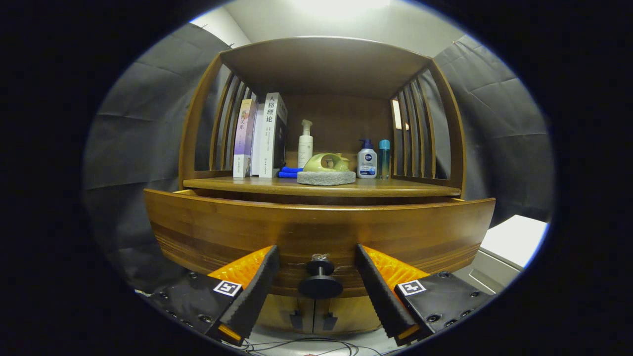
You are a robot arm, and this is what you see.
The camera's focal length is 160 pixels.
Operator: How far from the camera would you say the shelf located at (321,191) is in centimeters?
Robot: The depth is 22cm.
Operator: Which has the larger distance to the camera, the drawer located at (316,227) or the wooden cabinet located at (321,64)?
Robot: The wooden cabinet is the more distant one.
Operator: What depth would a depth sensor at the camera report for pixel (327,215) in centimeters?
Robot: Looks like 15cm.
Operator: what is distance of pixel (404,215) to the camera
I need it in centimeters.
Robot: Around 15cm.
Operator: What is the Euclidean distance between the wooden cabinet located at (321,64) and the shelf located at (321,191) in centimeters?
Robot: About 41cm, straight-line.
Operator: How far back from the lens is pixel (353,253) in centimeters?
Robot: Roughly 15cm from the viewpoint.
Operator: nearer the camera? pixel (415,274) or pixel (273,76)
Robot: Pixel (415,274), I think.
